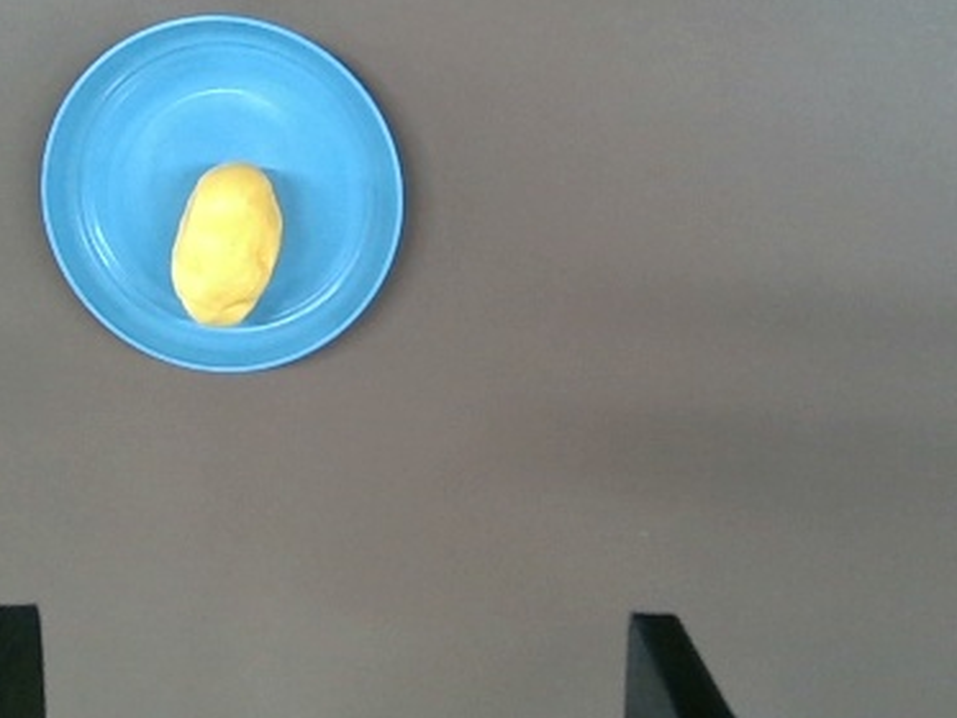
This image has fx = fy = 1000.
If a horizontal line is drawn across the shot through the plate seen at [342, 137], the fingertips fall below it.
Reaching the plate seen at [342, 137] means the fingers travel 2.3 cm to the left, 8.8 cm up and 40.5 cm forward.
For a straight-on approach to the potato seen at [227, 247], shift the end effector 8.1 cm to the left and 3.0 cm up.
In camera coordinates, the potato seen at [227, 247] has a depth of 51.8 cm.
